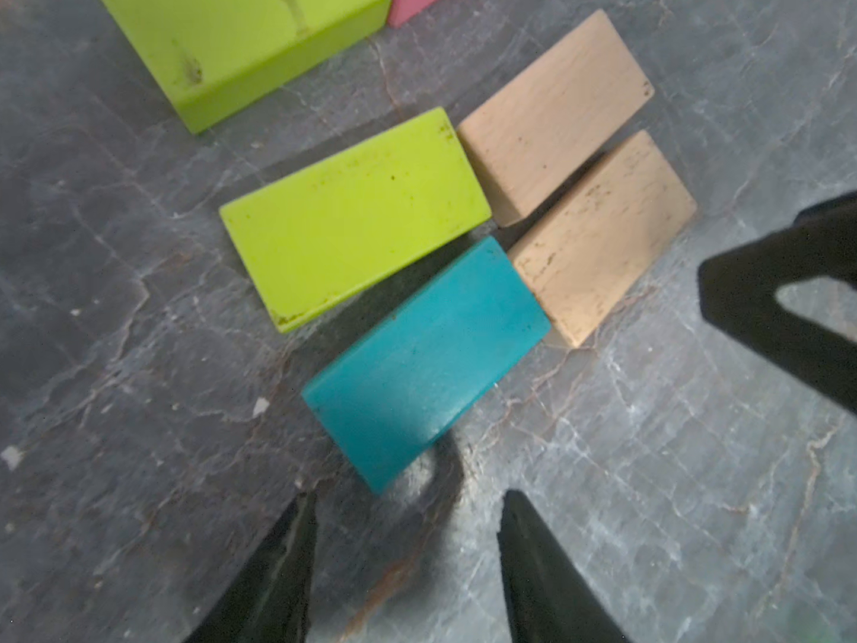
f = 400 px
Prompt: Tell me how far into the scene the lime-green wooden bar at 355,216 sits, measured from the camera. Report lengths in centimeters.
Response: The z-distance from the camera to the lime-green wooden bar at 355,216 is 9.5 cm.

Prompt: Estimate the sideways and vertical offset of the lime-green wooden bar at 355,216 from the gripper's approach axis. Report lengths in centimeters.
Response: To line the gripper up with the lime-green wooden bar at 355,216 in its own frame, it should move 1.2 cm left and 6.1 cm up.

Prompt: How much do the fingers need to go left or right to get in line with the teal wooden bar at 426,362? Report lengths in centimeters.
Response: Centering the tool tip on the teal wooden bar at 426,362 calls for a sideways translation of 0.5 cm right.

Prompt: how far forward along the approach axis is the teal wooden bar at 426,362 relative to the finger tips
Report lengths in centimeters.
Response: The remaining forward travel before the fingers are even with the teal wooden bar at 426,362 is 1.8 cm.

